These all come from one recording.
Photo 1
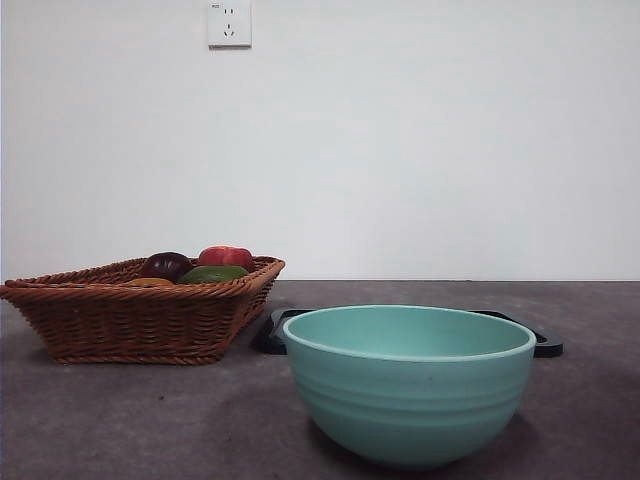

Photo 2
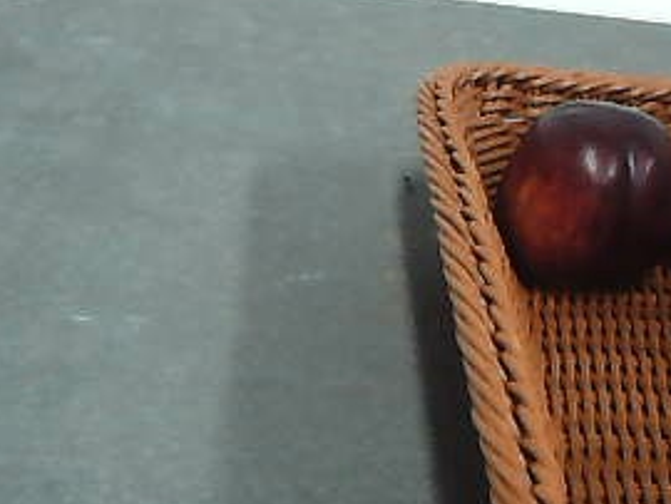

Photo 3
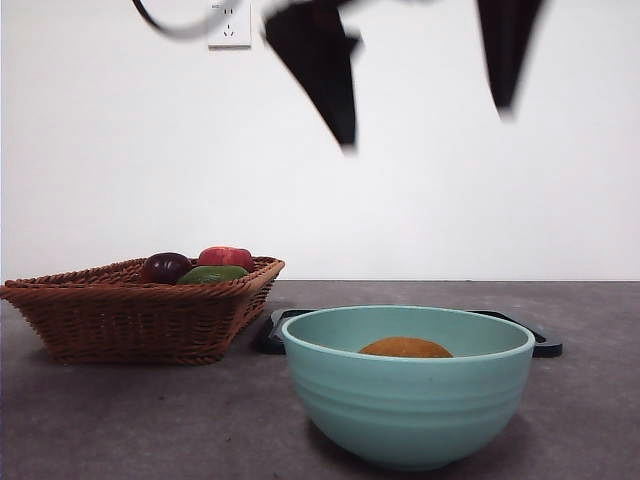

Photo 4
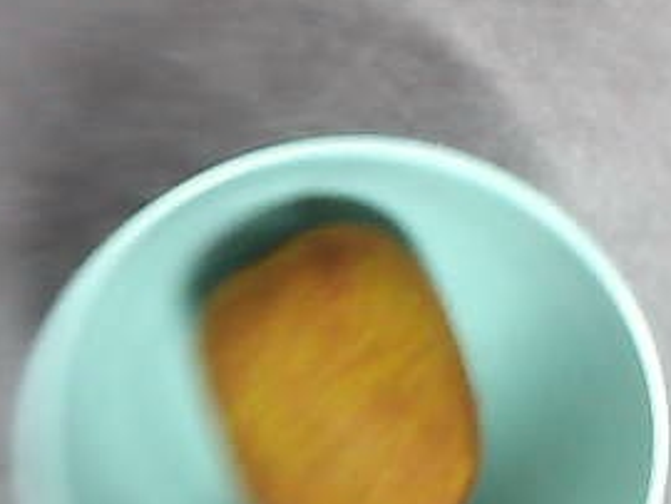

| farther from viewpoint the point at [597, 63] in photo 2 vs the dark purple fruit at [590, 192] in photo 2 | the point at [597, 63] in photo 2 |
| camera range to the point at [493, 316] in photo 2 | 28.6 centimeters |
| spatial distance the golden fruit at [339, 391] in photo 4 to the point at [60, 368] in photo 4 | 5.4 centimeters |
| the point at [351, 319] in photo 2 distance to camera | 38.8 centimeters |
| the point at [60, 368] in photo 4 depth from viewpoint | 21.8 centimeters |
